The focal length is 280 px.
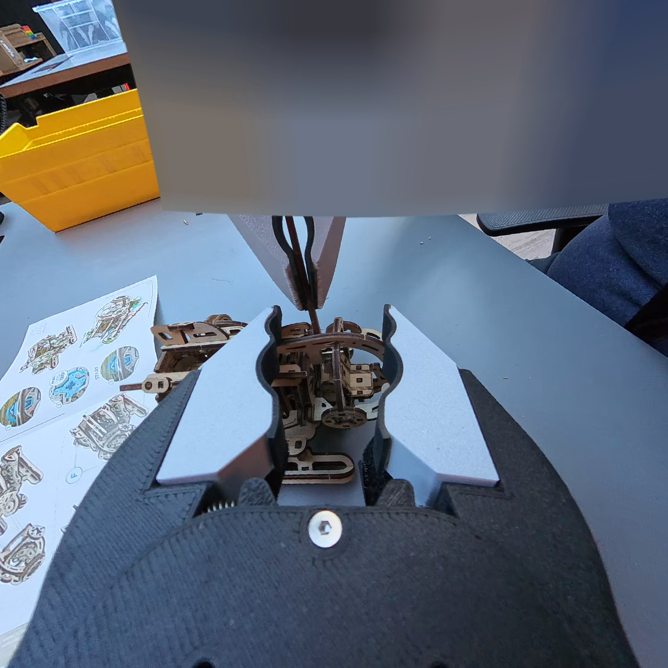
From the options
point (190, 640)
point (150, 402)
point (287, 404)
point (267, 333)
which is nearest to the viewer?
point (190, 640)

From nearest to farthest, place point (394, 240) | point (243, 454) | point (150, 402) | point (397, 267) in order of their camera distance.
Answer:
1. point (243, 454)
2. point (150, 402)
3. point (397, 267)
4. point (394, 240)

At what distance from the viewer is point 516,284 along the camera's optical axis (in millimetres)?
240

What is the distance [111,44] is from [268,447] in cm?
249.8

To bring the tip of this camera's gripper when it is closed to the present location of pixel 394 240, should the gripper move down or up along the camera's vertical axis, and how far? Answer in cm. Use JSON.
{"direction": "up", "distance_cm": 8.5}

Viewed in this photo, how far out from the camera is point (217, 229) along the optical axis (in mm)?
368

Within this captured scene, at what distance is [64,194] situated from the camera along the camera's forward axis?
40.0cm

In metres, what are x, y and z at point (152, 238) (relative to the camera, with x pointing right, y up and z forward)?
(-0.246, 0.129, 0.379)

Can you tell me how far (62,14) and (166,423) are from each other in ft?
8.304

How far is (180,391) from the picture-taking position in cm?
8.5

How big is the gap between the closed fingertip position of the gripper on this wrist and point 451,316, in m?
0.124

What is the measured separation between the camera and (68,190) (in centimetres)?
39.7

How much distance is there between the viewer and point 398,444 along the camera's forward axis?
0.069 m

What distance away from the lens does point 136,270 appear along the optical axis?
34.1 centimetres

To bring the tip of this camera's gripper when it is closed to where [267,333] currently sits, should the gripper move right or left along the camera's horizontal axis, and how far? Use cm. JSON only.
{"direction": "left", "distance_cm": 2.6}

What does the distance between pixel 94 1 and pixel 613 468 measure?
261.1 cm

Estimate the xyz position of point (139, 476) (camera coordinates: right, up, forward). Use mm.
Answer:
(-43, -32, 62)

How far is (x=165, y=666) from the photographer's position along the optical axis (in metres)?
0.037

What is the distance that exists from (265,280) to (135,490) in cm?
25.1

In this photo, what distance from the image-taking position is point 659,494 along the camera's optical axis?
5.68 inches

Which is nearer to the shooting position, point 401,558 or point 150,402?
point 401,558

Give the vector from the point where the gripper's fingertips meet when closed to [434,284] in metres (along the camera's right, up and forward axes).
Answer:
(0.092, 0.030, 0.101)

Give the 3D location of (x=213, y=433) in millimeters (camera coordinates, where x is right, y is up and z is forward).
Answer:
(-31, -25, 72)

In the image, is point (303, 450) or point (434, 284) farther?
point (434, 284)

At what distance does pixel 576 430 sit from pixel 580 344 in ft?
0.217

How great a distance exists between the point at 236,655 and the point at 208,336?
13.2cm
